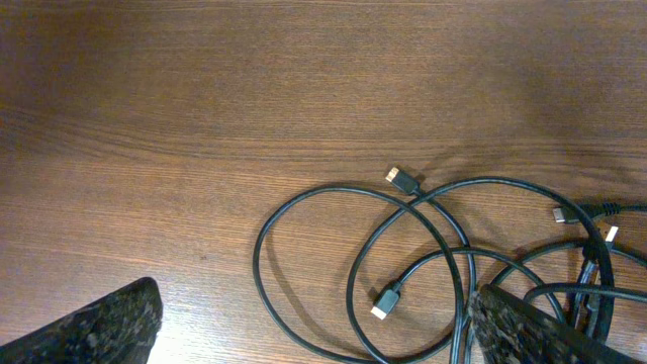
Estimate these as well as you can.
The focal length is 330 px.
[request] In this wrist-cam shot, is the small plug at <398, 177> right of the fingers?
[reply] Yes
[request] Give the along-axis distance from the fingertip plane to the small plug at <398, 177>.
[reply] 0.191 m
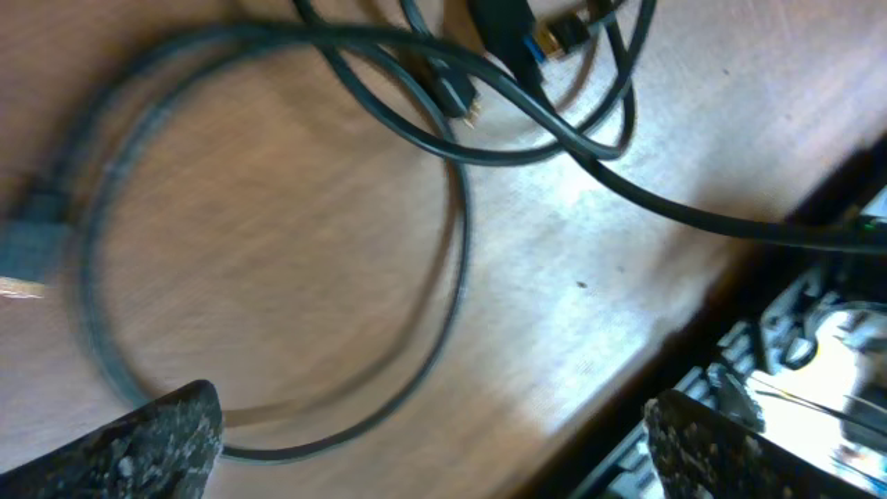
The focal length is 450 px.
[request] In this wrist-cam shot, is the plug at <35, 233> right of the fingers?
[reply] No
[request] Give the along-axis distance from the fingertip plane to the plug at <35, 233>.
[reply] 0.053 m
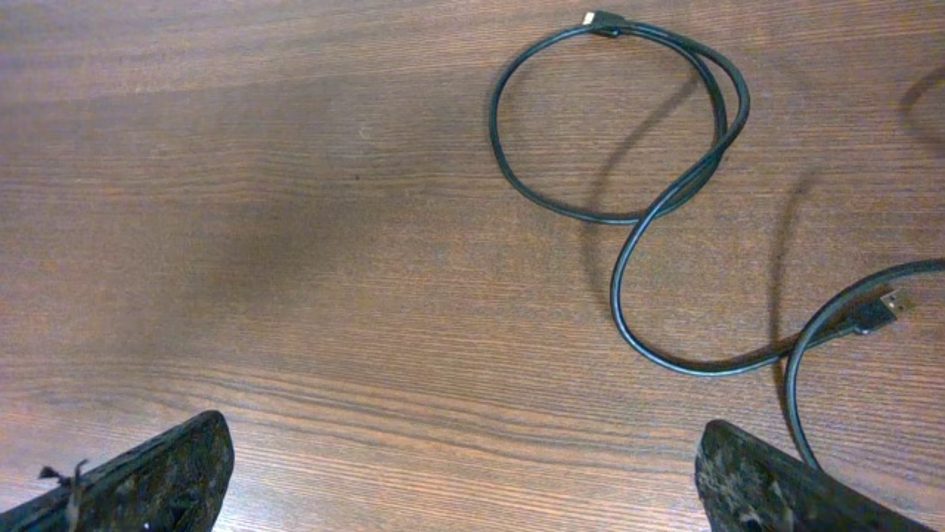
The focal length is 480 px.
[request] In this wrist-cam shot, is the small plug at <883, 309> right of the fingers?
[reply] Yes
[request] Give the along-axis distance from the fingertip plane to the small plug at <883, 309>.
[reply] 0.156 m
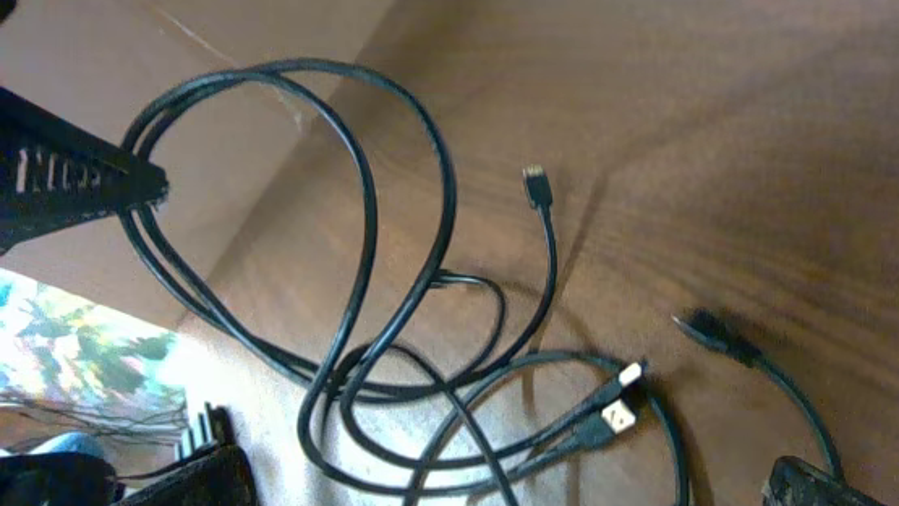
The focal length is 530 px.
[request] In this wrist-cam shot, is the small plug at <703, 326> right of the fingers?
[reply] Yes
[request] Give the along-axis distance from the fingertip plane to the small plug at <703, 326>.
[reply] 0.146 m
